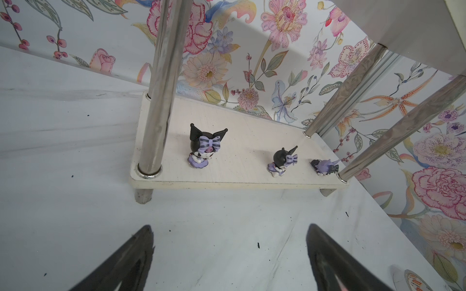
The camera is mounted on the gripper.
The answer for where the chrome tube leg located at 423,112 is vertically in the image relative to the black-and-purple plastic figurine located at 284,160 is up.
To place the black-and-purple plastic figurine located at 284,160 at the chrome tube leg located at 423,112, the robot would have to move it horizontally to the right in the image.
